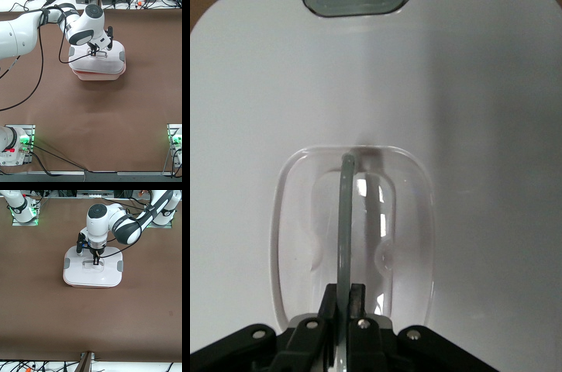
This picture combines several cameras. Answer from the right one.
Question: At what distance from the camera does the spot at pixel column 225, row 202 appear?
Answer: 25 centimeters.

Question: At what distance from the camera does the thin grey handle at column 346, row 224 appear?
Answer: 19 centimeters.

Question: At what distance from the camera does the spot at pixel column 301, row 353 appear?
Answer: 9 centimeters.

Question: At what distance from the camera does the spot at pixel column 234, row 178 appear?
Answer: 25 centimeters.

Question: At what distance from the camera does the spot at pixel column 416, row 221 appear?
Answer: 23 centimeters.

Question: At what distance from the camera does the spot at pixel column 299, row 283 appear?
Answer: 24 centimeters.

